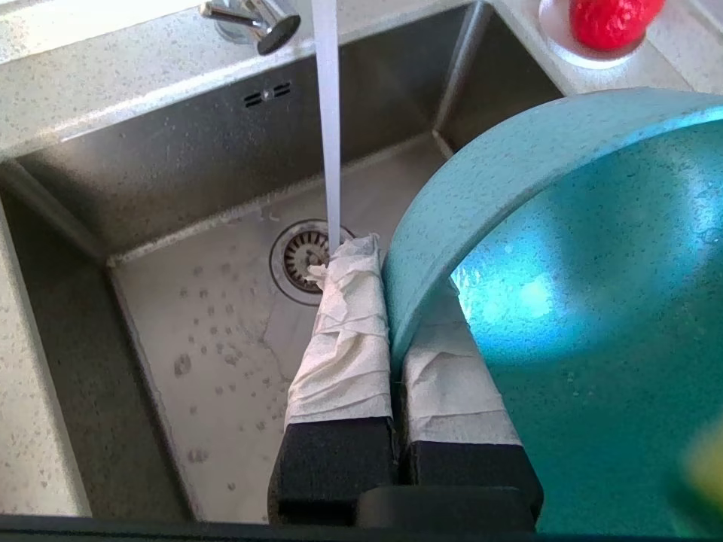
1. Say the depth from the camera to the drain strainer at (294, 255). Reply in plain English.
The estimated depth of the drain strainer at (294, 255) from the camera is 0.616 metres.
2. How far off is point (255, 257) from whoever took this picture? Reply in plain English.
From the viewpoint of this photo, point (255, 257) is 0.609 metres away.
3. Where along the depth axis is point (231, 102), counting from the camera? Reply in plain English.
Relative to the camera, point (231, 102) sits at a depth of 0.472 metres.
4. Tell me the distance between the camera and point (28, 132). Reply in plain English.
Relative to the camera, point (28, 132) sits at a depth of 0.400 metres.
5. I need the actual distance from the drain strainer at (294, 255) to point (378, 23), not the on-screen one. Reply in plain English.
The drain strainer at (294, 255) and point (378, 23) sit about 0.278 metres from each other.
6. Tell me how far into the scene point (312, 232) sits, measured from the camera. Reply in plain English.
The depth at point (312, 232) is 0.629 metres.
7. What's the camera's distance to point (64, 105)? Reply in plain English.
Point (64, 105) sits 0.413 metres from the camera.
